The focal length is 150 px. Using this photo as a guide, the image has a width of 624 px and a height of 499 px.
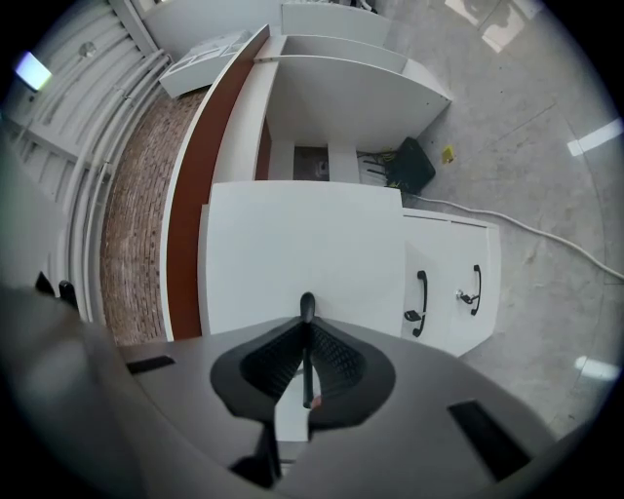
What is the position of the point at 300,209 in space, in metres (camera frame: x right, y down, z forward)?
(-0.008, -0.033, 0.127)

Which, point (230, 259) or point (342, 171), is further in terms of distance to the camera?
point (342, 171)

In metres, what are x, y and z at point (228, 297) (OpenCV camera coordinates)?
(-0.073, 0.046, 0.120)

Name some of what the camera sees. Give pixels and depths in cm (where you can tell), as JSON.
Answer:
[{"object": "key", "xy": [467, 297]}, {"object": "black drawer handle", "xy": [308, 306], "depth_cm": 11.4}]

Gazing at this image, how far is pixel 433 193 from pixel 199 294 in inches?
32.83

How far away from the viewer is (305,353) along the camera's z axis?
0.099 metres

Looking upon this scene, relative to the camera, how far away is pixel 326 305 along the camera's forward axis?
11.2 cm

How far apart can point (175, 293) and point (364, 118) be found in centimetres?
81.1

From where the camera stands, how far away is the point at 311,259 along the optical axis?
0.126 m

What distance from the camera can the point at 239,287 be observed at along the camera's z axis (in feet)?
0.397

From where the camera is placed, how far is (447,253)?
22.1 centimetres

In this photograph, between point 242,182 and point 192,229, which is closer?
point 242,182

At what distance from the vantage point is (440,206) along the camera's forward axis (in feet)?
1.571

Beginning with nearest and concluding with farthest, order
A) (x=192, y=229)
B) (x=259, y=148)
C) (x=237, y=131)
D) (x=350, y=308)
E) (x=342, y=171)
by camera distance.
(x=350, y=308) < (x=192, y=229) < (x=237, y=131) < (x=259, y=148) < (x=342, y=171)

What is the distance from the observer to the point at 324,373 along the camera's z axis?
79mm

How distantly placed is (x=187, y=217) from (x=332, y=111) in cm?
65.3

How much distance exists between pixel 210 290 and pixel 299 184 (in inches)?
5.05

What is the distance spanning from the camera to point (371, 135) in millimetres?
590
